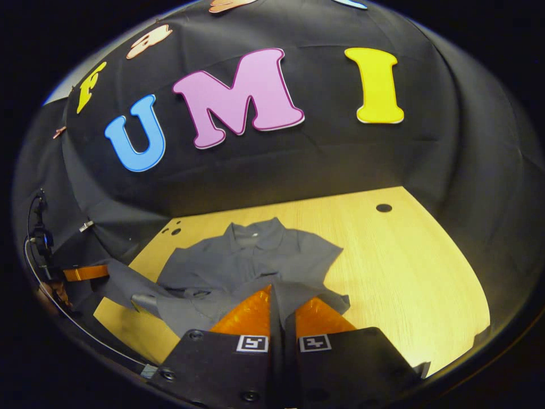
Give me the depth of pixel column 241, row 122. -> about 18.5 in
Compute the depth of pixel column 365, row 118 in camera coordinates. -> about 16.8 in
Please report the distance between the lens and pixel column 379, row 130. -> about 17.5 in
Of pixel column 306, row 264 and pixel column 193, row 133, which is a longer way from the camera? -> pixel column 193, row 133
